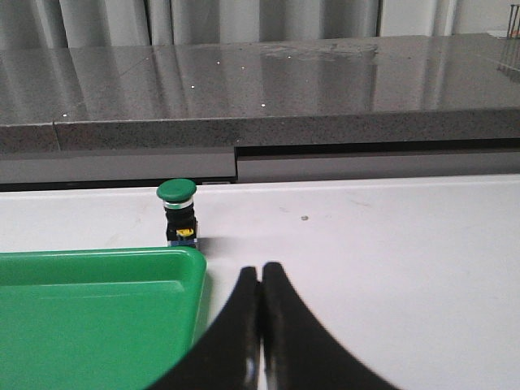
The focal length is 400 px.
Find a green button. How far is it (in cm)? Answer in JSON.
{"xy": [177, 190], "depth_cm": 38.9}
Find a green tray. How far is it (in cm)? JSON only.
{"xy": [103, 318], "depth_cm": 34.9}
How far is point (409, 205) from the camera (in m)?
0.497
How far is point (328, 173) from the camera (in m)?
0.562
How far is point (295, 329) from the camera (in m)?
0.079
